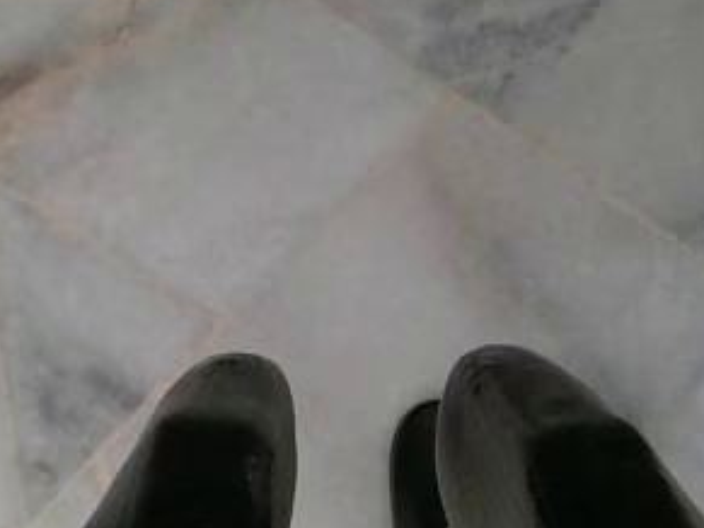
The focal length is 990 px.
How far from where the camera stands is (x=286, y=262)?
2.234ft

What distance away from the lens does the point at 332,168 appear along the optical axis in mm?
691

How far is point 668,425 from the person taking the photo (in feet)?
2.145

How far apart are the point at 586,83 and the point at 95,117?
34.8 centimetres

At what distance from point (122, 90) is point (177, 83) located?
0.041 m

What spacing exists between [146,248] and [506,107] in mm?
270

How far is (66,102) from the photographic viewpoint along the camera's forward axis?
707mm

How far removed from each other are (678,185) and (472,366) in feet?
1.987

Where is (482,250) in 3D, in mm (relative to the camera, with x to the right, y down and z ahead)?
(88, -8, 677)

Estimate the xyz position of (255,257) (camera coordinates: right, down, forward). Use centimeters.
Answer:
(-6.8, -0.3, 68.2)

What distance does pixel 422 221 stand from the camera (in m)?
0.682

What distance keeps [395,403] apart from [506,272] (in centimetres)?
11.7

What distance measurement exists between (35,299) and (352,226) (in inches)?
9.06

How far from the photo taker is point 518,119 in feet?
2.269

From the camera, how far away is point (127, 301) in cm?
68.0

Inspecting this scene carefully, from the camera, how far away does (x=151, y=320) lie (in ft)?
2.222

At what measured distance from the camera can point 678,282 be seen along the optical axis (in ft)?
2.194

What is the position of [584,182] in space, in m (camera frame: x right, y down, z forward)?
(0.158, -0.054, 0.682)
